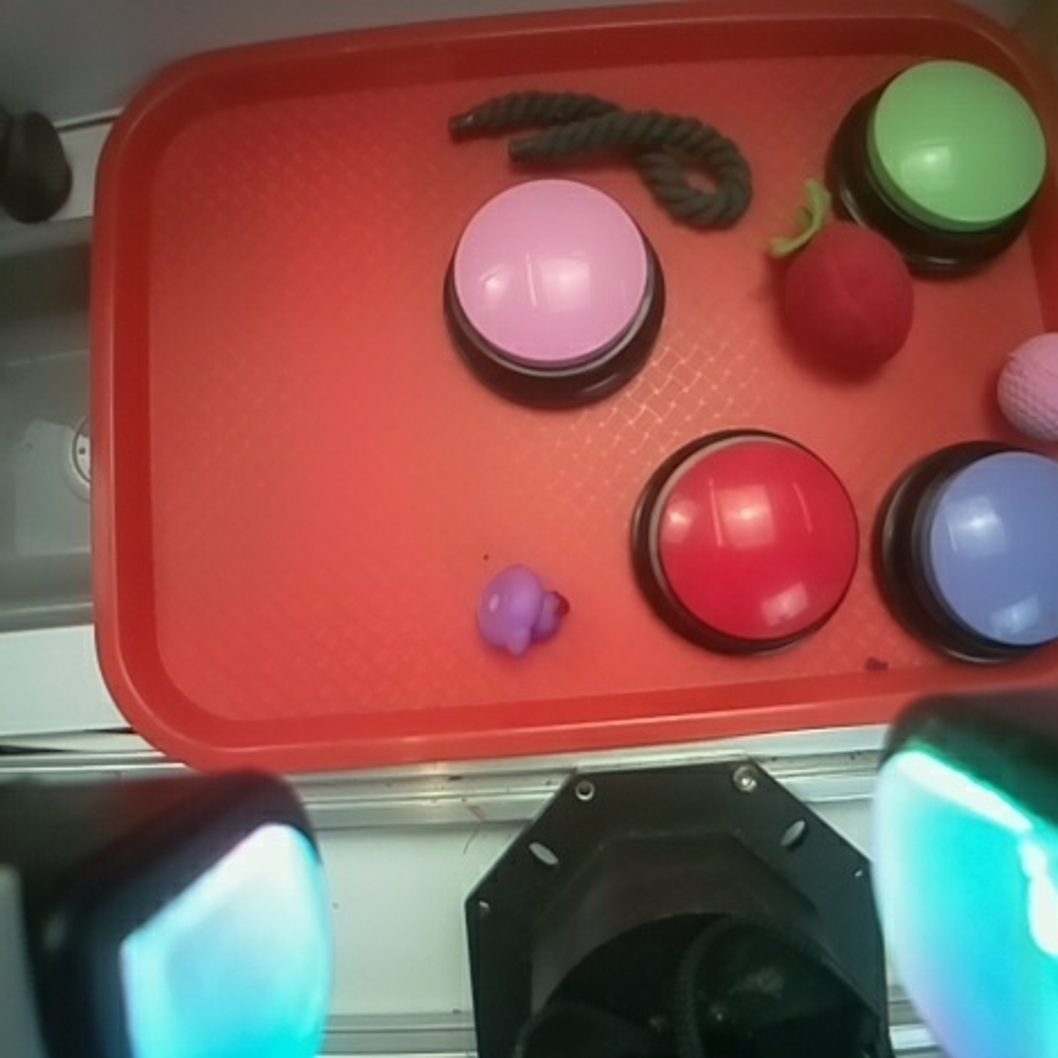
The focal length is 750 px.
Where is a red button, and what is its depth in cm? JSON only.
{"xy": [748, 541], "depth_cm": 26.4}
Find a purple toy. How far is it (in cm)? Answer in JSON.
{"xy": [516, 608], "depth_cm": 26.7}
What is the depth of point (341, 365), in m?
0.296
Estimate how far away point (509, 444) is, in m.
0.295
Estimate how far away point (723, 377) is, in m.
0.299
